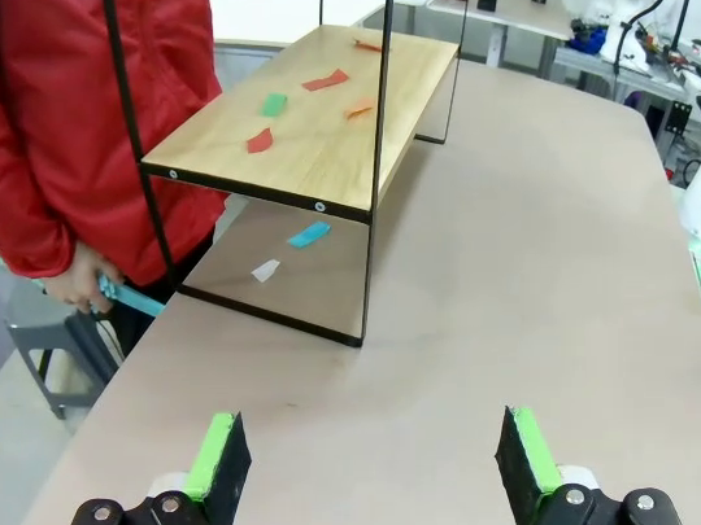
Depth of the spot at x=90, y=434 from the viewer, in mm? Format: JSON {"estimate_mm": 352}
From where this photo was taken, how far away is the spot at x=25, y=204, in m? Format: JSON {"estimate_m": 0.45}
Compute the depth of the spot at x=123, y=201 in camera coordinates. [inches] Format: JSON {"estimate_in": 22}
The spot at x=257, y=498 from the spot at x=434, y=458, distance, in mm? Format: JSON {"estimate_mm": 145}
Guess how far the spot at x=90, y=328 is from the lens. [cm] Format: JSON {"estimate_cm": 105}
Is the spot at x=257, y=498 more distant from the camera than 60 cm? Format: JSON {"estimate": false}
